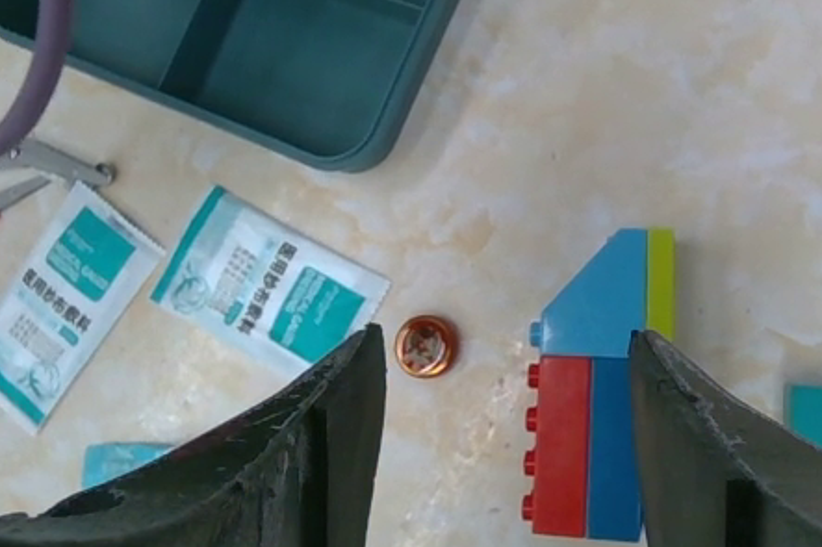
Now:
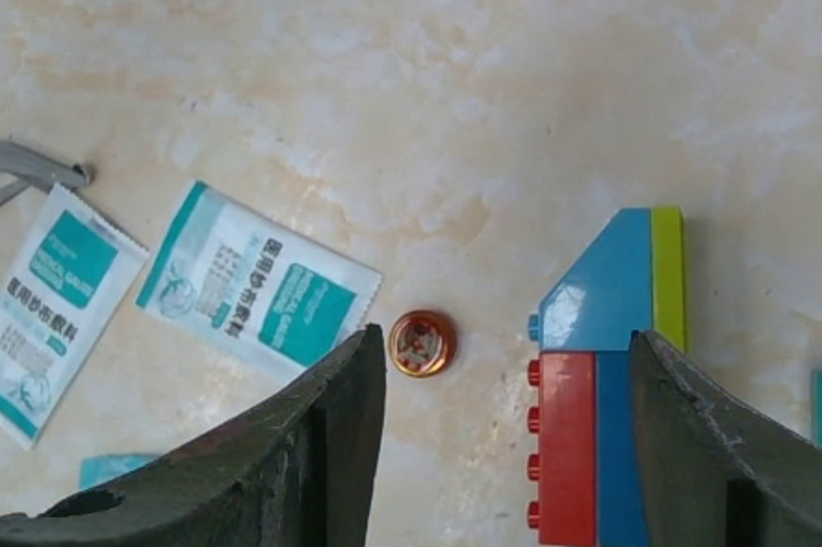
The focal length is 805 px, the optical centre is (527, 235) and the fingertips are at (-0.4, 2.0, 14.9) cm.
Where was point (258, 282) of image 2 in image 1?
[272, 283]
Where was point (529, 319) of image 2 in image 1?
[531, 327]
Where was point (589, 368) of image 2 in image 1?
[585, 372]
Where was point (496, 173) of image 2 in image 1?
[502, 192]
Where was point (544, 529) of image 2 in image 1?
[537, 520]
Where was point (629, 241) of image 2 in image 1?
[626, 259]
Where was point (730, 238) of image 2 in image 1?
[715, 261]
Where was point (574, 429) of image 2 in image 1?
[569, 428]
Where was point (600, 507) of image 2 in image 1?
[590, 500]
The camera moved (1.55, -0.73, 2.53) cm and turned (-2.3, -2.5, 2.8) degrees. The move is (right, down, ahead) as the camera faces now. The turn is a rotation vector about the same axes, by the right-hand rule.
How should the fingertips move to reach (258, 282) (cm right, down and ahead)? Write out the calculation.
In image 1: (272, 283)
Lens distortion: small
Without the rotation = (272, 283) rotated by (2.3, 2.5, -2.8) degrees = (312, 262)
Disparity in x = 312 − 258 = 54 px
Pixels from centre = 312 − 527 = -215 px
Depth = (focal length × move right − pixels from centre × move ahead) / disparity = (805 × 1.55 − (-215) × 2.53) / 54 = (1247.75 − (-543.95)) / 54 = 1791.7 / 54 = 33.2 cm
Right of the camera = (x − centre x) × depth / focal length = (258 − 527) × 33.2 / 805 = -11.1 cm
Down from the camera = (y − centre y) × depth / focal length = (282 − 235) × 33.2 / 805 = 1.9 cm
Offset = (right, down, depth) − fingertips = (-11.1, 1.9, 33.2) − (-0.4, 2.0, 14.9) = (-10.7, -0.1, 18.3) cm
Would the fingertips close on that exact spot? no
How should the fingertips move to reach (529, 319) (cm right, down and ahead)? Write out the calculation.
In image 1: (531, 327)
Lens distortion: small
Without the rotation = (531, 327) rotated by (2.3, 2.5, -2.8) degrees = (570, 293)
Disparity in x = 570 − 529 = 41 px
Pixels from centre = 570 − 527 = 43 px
Depth = (focal length × move right − pixels from centre × move ahead) / disparity = (805 × 1.55 − 43 × 2.53) / 41 = (1247.75 − 108.79) / 41 = 1138.96 / 41 = 27.8 cm
Right of the camera = (x − centre x) × depth / focal length = (529 − 527) × 27.8 / 805 = 0.1 cm
Down from the camera = (y − centre y) × depth / focal length = (319 − 235) × 27.8 / 805 = 2.9 cm
Offset = (right, down, depth) − fingertips = (0.1, 2.9, 27.8) − (-0.4, 2.0, 14.9) = (0.5, 0.9, 12.9) cm
Would the fingertips close on that exact spot? no
